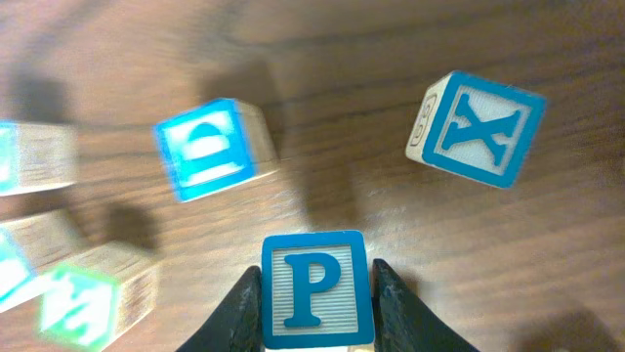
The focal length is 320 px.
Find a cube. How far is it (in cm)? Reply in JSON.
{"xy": [480, 115], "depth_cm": 9.9}
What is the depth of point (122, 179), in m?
0.154
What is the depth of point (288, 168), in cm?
14.1
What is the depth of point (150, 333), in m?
0.159
